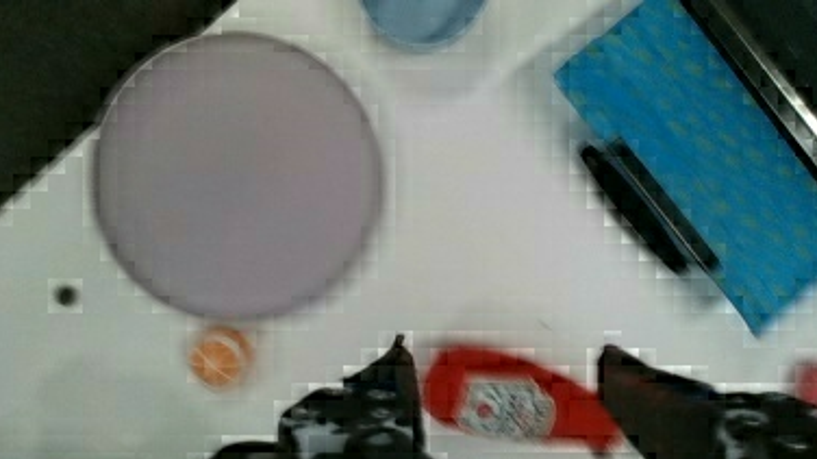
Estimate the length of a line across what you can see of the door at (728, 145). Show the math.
Actual size ≈ 9.7 cm
Edge pixels: (667, 193), (767, 116)
Size in the image = √((767 − 667)² + (193 − 116)²) = 126 px
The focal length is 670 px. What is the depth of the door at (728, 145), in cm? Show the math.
Depth = focal length × actual size ÷ size in the image = 670 × 9.7 ÷ 126 = 51.6 cm
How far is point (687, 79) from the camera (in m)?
0.523
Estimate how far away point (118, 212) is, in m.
0.539
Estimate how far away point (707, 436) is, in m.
0.127
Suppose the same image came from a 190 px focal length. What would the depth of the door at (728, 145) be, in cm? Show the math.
Depth = focal length × actual size ÷ size in the image = 190 × 9.7 ÷ 126 = 14.6 cm
